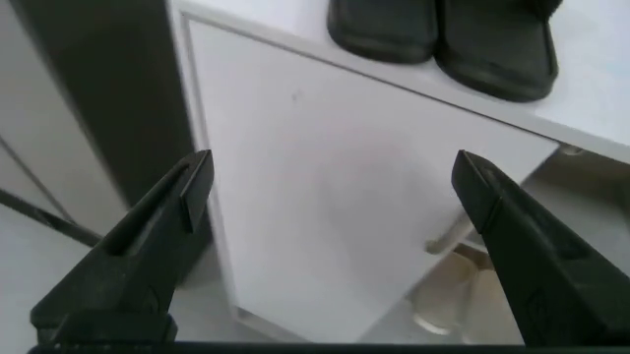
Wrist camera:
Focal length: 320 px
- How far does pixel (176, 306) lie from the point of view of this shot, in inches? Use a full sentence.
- From the lens, pixel (176, 306) is about 29.8 in away.
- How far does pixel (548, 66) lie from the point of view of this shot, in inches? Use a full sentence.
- From the lens, pixel (548, 66) is about 8.2 in away.
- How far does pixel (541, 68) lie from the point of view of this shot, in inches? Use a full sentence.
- From the lens, pixel (541, 68) is about 8.1 in away.
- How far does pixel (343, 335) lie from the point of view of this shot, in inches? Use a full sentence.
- From the lens, pixel (343, 335) is about 26.8 in away.
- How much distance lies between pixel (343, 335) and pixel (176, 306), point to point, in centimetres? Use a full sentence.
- Going straight from pixel (343, 335) to pixel (176, 306) covers 39.5 cm.
